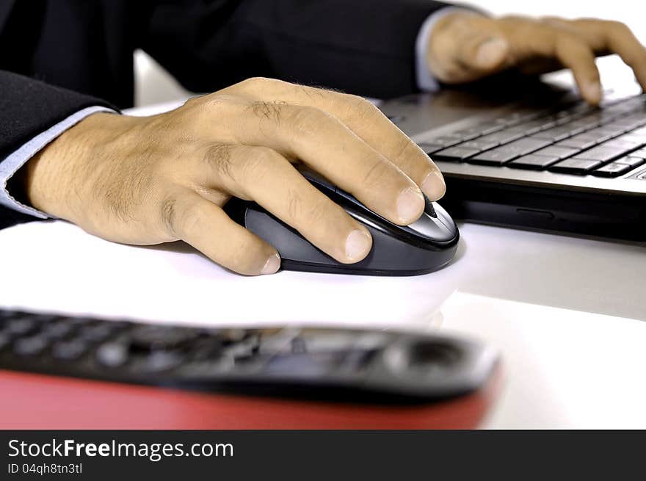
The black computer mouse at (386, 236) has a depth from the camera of 0.480 m.
